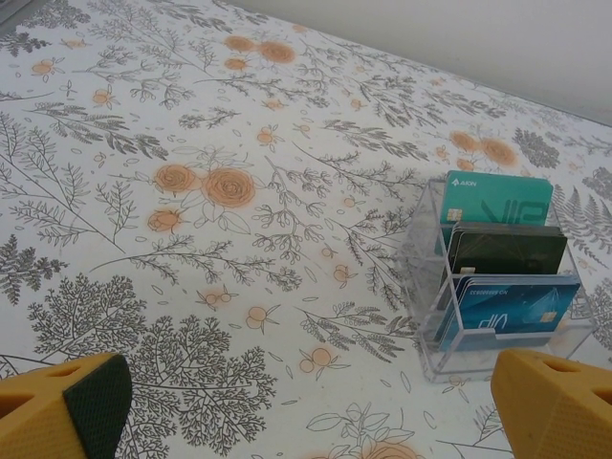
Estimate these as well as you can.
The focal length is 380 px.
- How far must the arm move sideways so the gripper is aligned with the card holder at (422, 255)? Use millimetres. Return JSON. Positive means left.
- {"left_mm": -77}
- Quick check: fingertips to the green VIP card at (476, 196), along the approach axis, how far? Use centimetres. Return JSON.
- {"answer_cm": 17}
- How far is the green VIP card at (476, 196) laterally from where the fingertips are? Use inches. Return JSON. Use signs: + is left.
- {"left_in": -4}
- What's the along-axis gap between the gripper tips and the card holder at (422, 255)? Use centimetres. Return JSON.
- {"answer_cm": 15}
